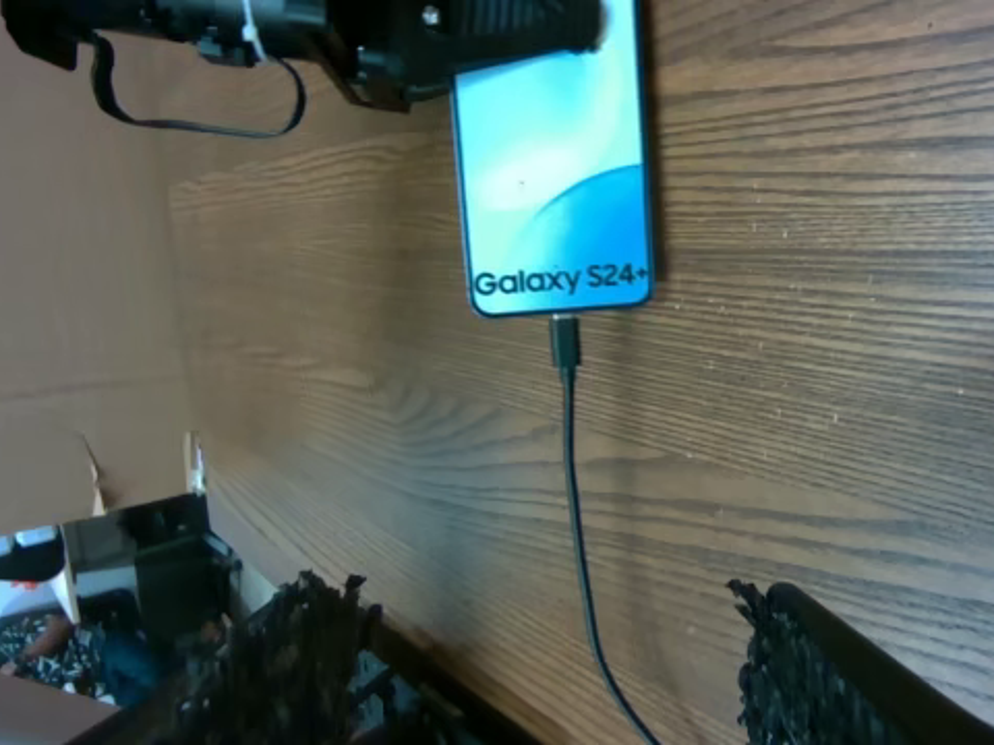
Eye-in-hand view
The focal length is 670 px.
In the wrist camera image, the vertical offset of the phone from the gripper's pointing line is 5 cm up.
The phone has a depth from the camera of 26 cm.
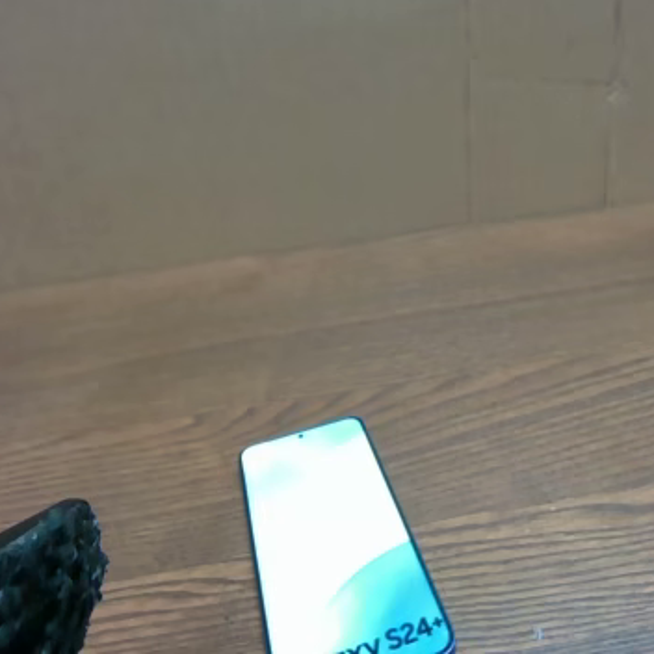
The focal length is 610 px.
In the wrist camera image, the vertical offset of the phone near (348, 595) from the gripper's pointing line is 15 cm down.
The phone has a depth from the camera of 26 cm.
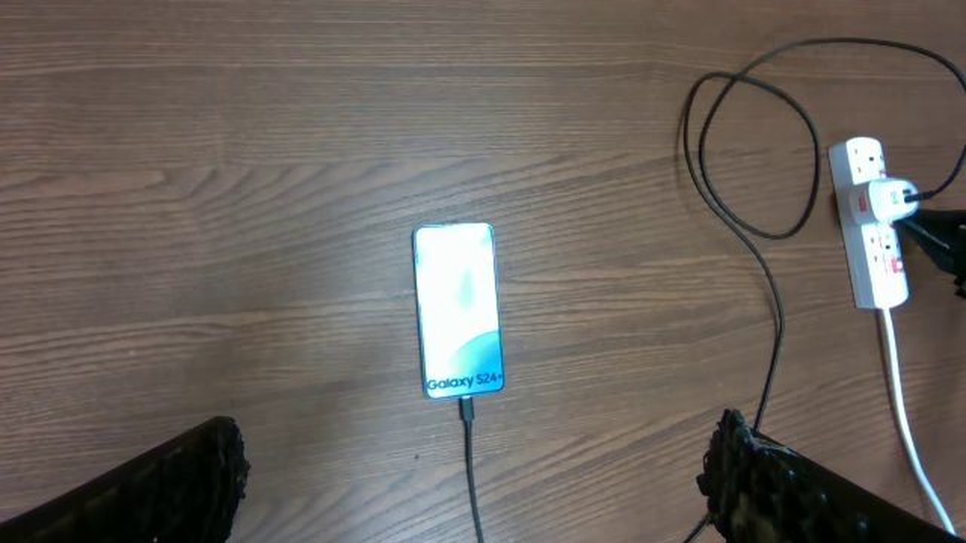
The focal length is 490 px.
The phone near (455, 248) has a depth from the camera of 46 cm.
